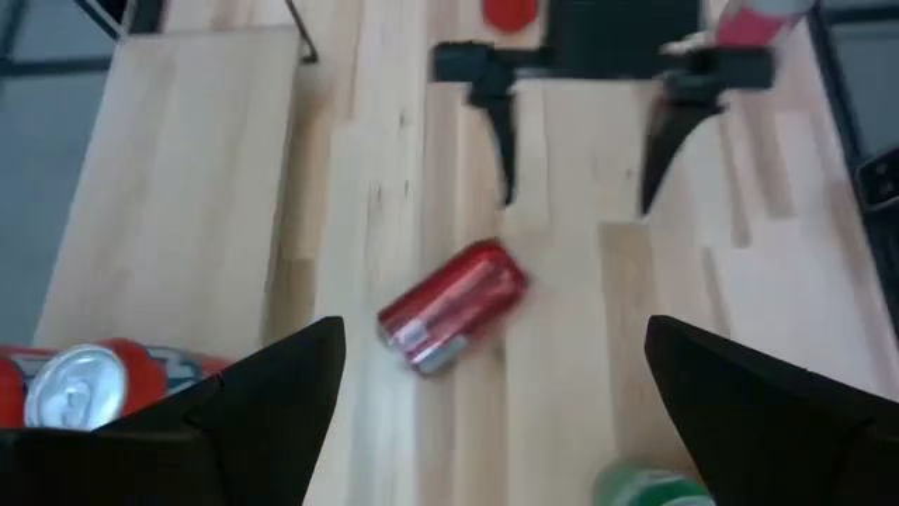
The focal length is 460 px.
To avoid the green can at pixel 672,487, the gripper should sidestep left.
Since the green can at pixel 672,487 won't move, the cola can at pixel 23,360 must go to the right in the image to meet it.
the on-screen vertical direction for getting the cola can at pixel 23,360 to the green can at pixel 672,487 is down
